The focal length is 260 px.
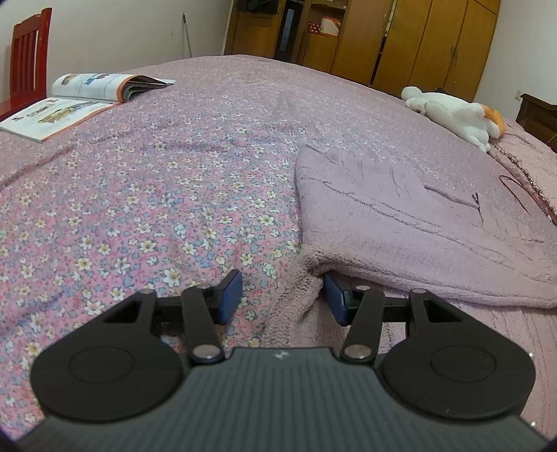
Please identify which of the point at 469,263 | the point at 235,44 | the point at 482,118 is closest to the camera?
the point at 469,263

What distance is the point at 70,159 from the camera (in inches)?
7.98

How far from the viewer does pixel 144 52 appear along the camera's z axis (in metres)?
1.632

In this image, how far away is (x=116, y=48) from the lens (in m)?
1.324

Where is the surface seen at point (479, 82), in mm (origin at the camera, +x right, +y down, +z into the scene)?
(2227, -1496, 1997)

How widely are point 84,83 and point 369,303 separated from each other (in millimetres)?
560

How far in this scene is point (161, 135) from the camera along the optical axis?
0.904 ft

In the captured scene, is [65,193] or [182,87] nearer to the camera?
[65,193]

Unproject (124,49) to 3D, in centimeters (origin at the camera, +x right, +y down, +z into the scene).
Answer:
(-121.8, -127.8, 140.5)

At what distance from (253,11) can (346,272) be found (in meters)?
3.156

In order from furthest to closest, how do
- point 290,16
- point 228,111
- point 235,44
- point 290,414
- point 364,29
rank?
point 235,44, point 290,16, point 364,29, point 228,111, point 290,414

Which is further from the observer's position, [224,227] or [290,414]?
[224,227]

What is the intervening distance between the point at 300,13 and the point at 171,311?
11.326 ft

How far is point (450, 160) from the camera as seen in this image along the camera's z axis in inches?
19.49

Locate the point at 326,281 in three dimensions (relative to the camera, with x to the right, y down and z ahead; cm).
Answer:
(2.5, 3.8, 14.4)

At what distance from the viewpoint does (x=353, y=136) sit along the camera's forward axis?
417 mm

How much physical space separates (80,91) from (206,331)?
0.530m

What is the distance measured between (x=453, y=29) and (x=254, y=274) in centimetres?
315.3

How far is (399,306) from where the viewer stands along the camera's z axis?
0.092 meters

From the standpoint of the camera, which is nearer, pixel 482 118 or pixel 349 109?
pixel 349 109

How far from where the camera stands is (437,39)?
1.875 metres

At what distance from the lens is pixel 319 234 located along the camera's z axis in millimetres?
174

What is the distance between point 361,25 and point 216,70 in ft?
7.357
